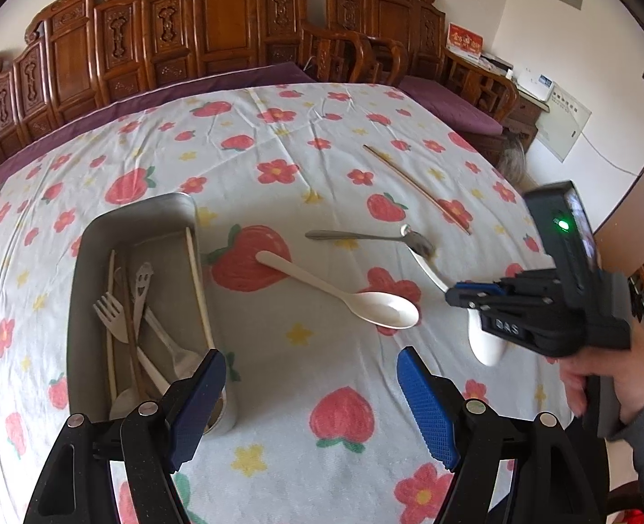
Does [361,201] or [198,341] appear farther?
[361,201]

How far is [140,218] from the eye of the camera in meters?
0.23

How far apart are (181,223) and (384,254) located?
21.2 cm

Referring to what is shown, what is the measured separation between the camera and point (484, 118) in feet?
3.06

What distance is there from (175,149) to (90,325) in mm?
298

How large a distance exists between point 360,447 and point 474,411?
142 millimetres

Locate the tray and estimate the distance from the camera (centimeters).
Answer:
(87,262), 18.6 centimeters

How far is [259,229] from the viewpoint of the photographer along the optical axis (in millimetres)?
282

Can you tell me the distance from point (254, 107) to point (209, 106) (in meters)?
0.10

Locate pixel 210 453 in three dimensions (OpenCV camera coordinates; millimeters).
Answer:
(-81, 139, 155)

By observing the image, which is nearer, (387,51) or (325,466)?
(325,466)

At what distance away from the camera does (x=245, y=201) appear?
0.30 m

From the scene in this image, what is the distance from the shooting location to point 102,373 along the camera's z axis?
163mm

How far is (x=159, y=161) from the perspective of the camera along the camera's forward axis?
341 millimetres

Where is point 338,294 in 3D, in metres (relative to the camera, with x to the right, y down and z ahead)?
(0.014, 0.029, 0.245)

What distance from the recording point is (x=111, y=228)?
0.22 m

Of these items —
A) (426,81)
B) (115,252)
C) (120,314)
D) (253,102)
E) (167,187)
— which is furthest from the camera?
(426,81)

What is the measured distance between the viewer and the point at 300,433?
175 millimetres
